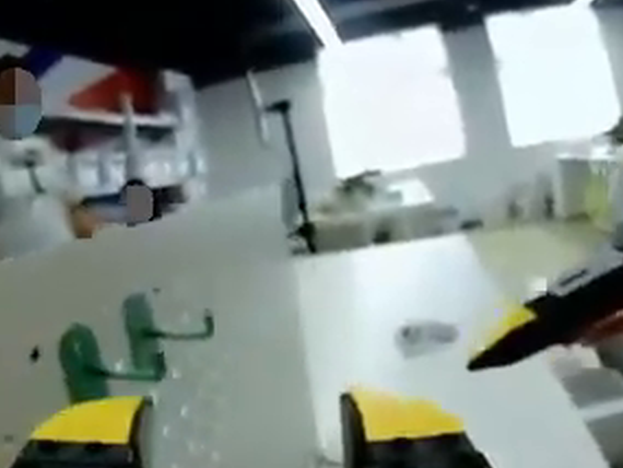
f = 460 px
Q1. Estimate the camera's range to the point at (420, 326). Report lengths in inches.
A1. 36.2

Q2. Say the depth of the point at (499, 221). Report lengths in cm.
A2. 515.4

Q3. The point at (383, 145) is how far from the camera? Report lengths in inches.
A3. 202.9

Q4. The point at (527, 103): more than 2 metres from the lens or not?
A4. yes

